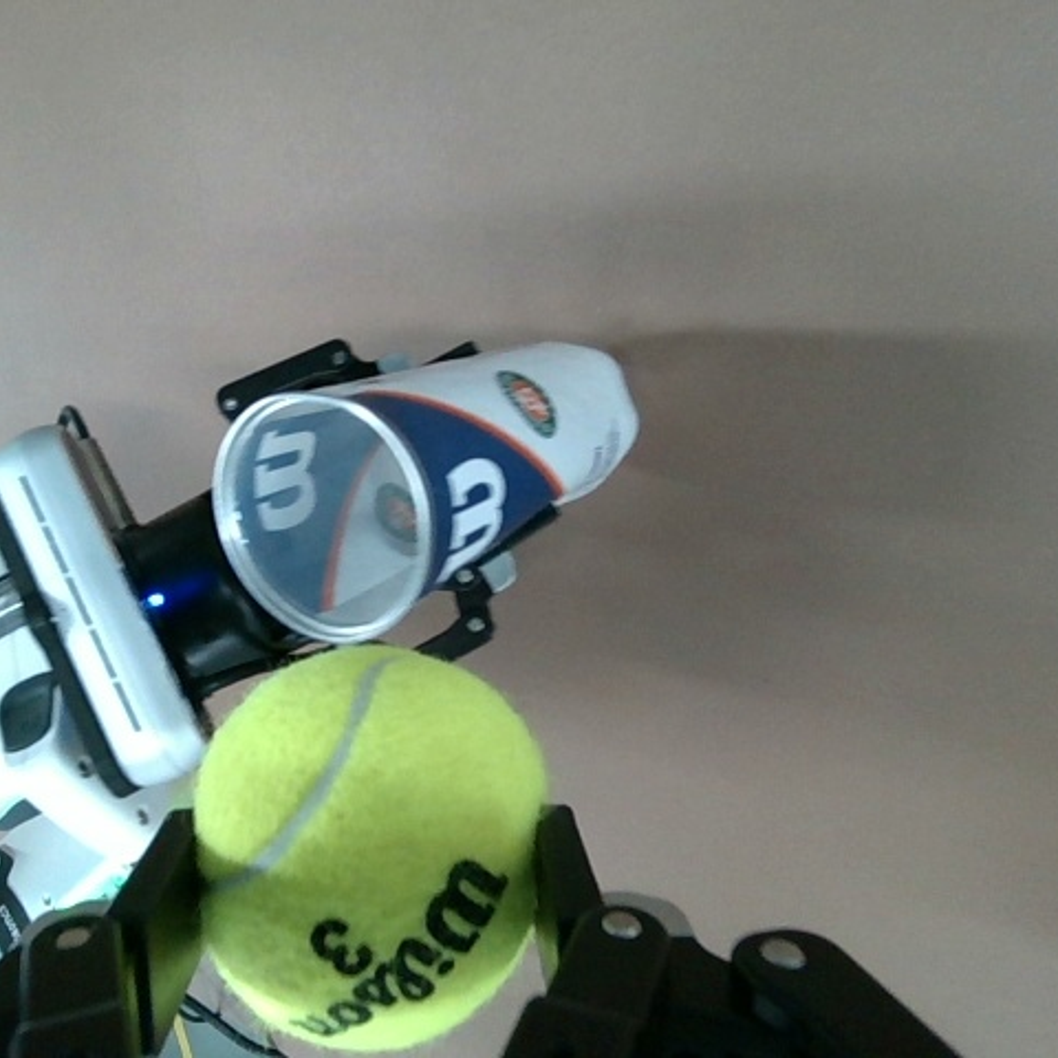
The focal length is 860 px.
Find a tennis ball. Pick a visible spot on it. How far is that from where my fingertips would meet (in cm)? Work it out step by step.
Where the fingertips would meet: at (369, 843), depth ≈ 16.4 cm
Tennis ball: at (369, 847), depth ≈ 12.3 cm
Ahead = object depth - fingertip depth = 12.3 - 16.4 = -4.1 cm
Right of the fingertips ≈ 0.3 cm
Down from the fingertips ≈ -1.4 cm
Distance = √(ahead² + right² + down²) = √((-4.1)² + 0.3² + (-1.4)²) = 4.3 cm
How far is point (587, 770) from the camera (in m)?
0.54
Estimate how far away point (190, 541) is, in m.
0.31
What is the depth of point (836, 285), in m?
0.36
